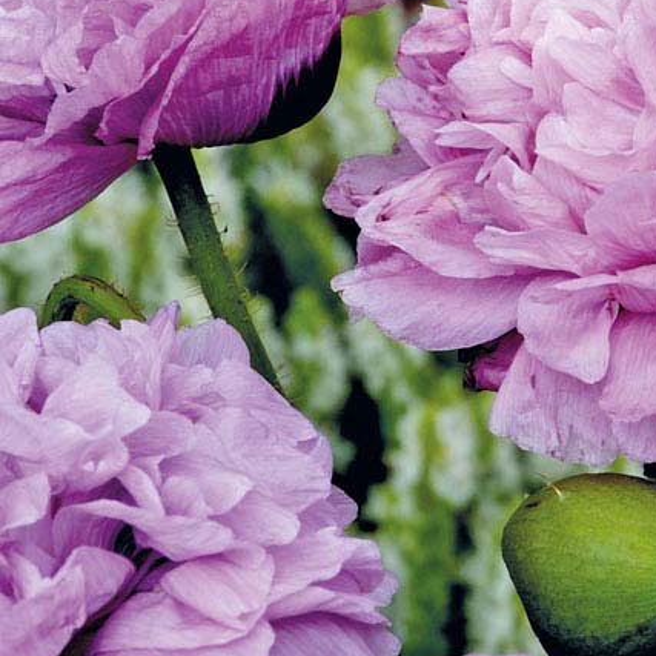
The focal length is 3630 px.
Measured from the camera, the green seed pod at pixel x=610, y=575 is 0.44 m away.
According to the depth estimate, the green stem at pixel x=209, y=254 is 0.49 m from the camera.
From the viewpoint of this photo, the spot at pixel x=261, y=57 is 0.48 m away.
